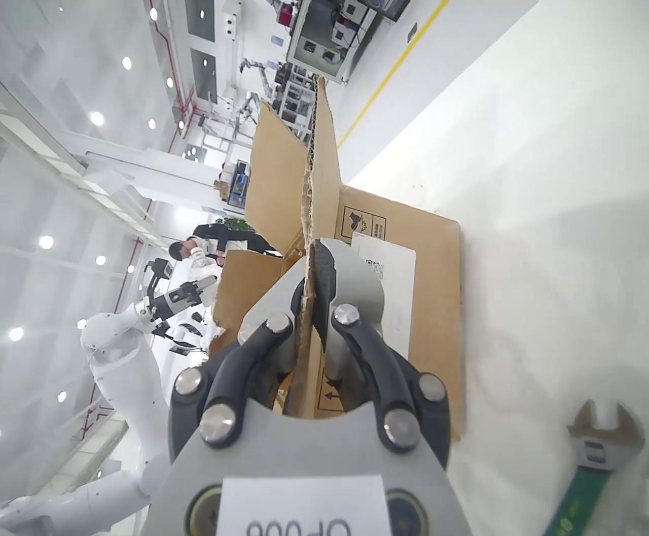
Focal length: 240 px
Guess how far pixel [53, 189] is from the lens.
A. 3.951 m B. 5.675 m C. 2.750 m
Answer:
A
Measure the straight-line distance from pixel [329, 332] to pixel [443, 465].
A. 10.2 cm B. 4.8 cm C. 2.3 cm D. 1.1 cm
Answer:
B
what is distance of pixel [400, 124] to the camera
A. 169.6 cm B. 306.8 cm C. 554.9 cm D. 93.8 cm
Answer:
A
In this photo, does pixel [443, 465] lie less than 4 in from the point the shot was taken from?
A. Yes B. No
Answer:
A
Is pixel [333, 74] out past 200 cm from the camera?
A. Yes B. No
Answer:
A
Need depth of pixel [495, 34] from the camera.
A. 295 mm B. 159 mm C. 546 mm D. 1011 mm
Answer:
D
